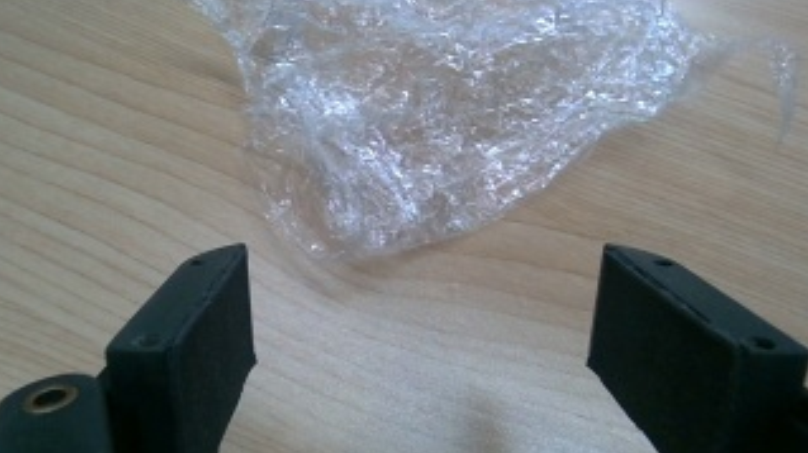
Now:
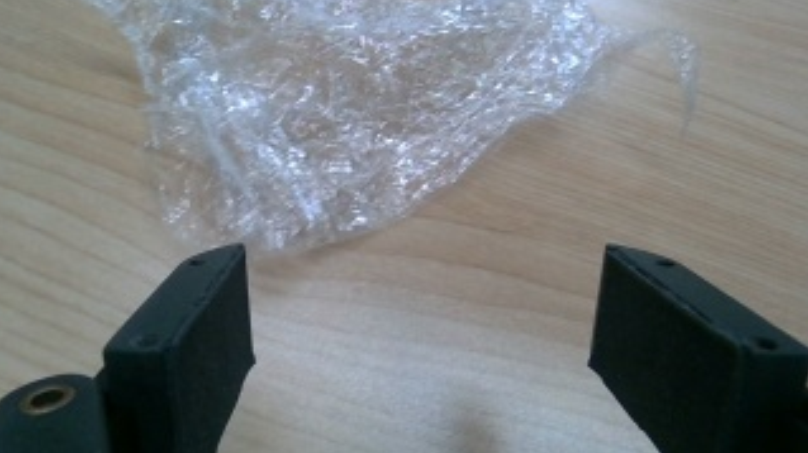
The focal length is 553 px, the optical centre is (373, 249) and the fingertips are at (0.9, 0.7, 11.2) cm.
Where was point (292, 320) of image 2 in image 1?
[386, 317]
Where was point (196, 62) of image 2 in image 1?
[292, 66]
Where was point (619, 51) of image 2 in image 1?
[712, 61]
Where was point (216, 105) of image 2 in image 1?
[314, 107]
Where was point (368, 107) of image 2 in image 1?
[460, 112]
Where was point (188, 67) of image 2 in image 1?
[285, 71]
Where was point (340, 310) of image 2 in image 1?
[434, 309]
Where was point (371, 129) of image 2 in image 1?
[462, 134]
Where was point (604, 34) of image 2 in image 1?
[696, 42]
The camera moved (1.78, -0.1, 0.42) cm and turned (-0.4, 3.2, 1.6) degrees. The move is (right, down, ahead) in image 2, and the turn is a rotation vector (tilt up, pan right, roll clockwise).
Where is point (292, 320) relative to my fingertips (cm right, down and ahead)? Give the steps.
Same point in image 1: (386, 317)
Lens distortion: small
With the camera's turn undone = (386, 317) rotated by (0.4, -3.2, -1.6) degrees = (357, 313)
Disparity in x = 357 - 292 = 65 px
Pixels from centre = 357 - 373 = -16 px
Depth = (focal length · move right - pixels from centre · move ahead) / disparity = (553 · 1.78 - (-16) · 0.42) / 65 = (984.34 - (-6.72)) / 65 = 991.06 / 65 = 15.2 cm
Right of the camera = (x - centre x) · depth / focal length = (292 - 373) · 15.2 / 553 = -2.2 cm
Down from the camera = (y - centre y) · depth / focal length = (320 - 249) · 15.2 / 553 = 2.0 cm
From the fingertips = (right, down, depth) - fingertips = (-2.2, 2.0, 15.2) - (0.9, 0.7, 11.2) = (-3.1, 1.3, 4.0) cm
Between the fingers? no
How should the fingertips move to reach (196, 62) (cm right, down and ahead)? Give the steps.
Same point in image 1: (292, 66)
Lens distortion: small
With the camera's turn undone = (292, 66) rotated by (0.4, -3.2, -1.6) degrees = (255, 63)
Disparity in x = 255 - 196 = 59 px
Pixels from centre = 255 - 373 = -118 px
Depth = (focal length · move right - pixels from centre · move ahead) / disparity = (553 · 1.78 - (-118) · 0.42) / 59 = (984.34 - (-49.56)) / 59 = 1033.9 / 59 = 17.5 cm
Right of the camera = (x - centre x) · depth / focal length = (196 - 373) · 17.5 / 553 = -5.6 cm
Down from the camera = (y - centre y) · depth / focal length = (62 - 249) · 17.5 / 553 = -5.9 cm
From the fingertips = (right, down, depth) - fingertips = (-5.6, -5.9, 17.5) - (0.9, 0.7, 11.2) = (-6.5, -6.6, 6.3) cm
Between the fingers? no
